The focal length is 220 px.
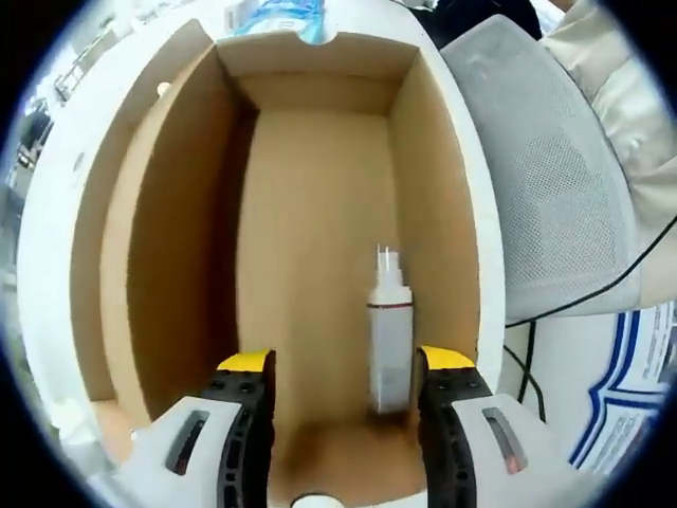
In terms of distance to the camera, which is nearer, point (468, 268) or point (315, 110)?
point (468, 268)

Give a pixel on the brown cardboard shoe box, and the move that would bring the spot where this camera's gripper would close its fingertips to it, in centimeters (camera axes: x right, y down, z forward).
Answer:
(168,243), offset (-9.3, -5.5, -3.2)

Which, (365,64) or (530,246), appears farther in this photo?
(530,246)

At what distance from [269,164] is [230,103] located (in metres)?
0.070

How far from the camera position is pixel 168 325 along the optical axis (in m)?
0.086

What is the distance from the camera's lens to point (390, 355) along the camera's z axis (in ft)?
0.435

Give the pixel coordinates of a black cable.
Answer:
(581, 301)

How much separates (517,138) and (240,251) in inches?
13.57

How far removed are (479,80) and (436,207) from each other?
0.303 m

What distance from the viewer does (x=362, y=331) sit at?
159 mm

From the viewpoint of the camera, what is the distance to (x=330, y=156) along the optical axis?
0.583ft

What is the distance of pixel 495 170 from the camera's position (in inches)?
8.77

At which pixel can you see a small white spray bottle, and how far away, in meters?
(390,338), 0.134 meters

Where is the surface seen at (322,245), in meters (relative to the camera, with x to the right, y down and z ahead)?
(-0.018, -0.005, 0.165)

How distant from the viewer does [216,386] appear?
0.209 ft

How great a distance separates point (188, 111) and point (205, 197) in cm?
6.2

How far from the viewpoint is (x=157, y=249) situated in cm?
8.2

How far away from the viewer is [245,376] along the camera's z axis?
0.245 ft

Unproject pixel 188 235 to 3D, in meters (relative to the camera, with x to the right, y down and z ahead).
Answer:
(-0.097, -0.010, 0.113)

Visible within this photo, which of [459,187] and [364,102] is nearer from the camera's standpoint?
[459,187]
